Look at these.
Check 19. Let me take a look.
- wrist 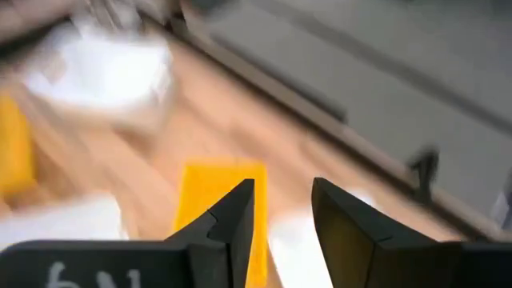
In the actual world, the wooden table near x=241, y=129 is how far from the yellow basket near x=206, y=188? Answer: Estimated: 12.5cm.
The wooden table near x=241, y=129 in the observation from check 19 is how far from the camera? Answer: Roughly 45.1cm.
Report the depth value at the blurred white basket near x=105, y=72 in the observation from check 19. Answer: The blurred white basket near x=105, y=72 in the observation from check 19 sits about 48.5cm away.
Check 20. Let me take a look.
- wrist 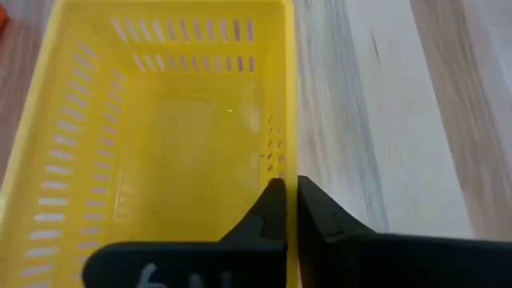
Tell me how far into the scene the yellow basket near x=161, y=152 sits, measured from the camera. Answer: Close to 17.1cm.
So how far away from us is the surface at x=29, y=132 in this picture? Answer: It's about 11.2cm away.
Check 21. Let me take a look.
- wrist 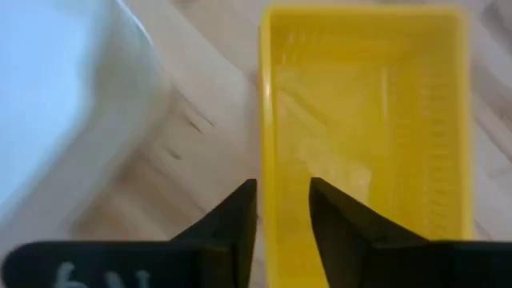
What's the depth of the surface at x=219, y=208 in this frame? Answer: The depth is 7.6cm.
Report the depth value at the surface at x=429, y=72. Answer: The camera is 16.8cm from the surface at x=429, y=72.
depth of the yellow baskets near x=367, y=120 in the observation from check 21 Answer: 20.3cm.
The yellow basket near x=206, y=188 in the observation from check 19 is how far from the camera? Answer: The camera is 37.9cm from the yellow basket near x=206, y=188 in the observation from check 19.
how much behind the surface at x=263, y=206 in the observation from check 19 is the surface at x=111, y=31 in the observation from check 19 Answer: 18.2cm more distance.
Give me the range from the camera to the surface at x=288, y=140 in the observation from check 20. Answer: Estimated at 10.4cm.
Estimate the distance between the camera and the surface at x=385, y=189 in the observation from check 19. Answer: 40.0cm.
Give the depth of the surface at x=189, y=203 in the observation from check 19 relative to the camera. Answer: Around 35.6cm.
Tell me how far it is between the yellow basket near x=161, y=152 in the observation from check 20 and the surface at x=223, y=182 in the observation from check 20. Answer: approx 4.6cm
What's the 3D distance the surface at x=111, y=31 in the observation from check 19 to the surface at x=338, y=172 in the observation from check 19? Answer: ~52.7cm
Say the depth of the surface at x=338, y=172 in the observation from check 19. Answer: Somewhere near 41.4cm.
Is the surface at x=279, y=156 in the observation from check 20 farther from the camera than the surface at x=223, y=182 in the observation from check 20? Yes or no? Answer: No.
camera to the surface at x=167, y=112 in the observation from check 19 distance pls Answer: Somewhere near 46.4cm.
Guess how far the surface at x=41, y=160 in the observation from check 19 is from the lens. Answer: The depth is 40.9cm.
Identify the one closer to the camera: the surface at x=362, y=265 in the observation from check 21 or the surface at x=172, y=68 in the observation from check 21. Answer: The surface at x=362, y=265 in the observation from check 21 is nearer.
